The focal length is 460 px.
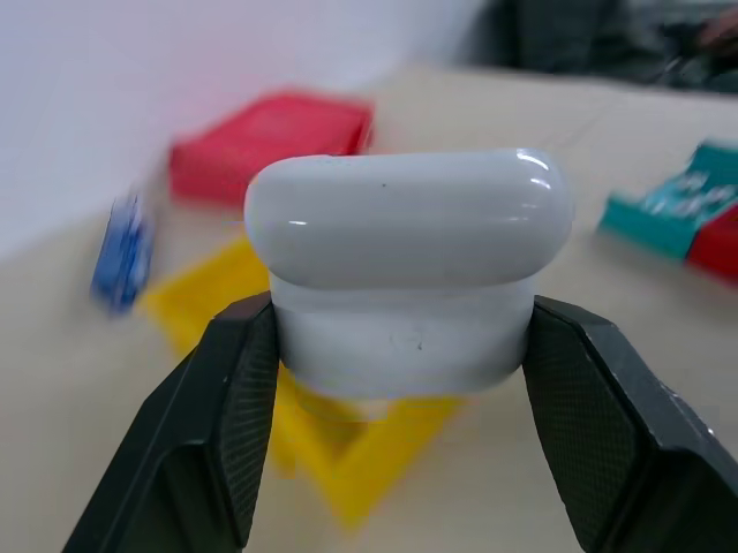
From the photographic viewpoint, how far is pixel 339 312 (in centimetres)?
8.4

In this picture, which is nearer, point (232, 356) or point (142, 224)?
point (232, 356)

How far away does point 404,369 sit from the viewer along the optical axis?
0.087 metres

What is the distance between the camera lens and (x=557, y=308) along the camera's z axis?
0.279 feet

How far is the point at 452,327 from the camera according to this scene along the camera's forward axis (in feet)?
0.275

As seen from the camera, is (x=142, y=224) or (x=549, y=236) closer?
(x=549, y=236)

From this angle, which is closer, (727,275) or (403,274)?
(403,274)

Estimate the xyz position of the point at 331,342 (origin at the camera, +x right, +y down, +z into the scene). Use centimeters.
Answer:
(-0.7, 1.2, 8.6)

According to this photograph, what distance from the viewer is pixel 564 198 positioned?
0.076m

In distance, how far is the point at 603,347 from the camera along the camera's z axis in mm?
70

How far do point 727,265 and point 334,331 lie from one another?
387 millimetres

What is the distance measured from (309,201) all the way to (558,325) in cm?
4.8

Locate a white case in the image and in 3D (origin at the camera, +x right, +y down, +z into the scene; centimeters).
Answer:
(408,271), at (0.7, -0.1, 7.7)

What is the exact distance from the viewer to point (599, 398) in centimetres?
6.6

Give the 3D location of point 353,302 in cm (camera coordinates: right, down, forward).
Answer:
(-0.2, 0.5, 8.3)

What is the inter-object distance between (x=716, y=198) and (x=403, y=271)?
0.483 metres

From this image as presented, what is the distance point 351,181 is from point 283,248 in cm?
1.6

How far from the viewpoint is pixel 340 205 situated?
7.5cm
